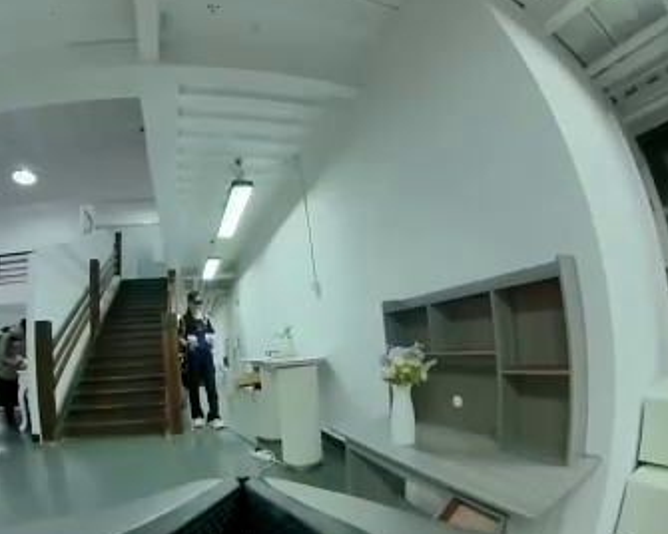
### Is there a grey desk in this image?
yes

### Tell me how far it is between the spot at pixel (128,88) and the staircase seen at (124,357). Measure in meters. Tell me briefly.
3.15 m or so.

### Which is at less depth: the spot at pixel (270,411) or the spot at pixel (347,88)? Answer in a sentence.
It looks like the spot at pixel (347,88) is nearer.

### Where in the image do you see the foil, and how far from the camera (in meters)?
I can't see the foil here.

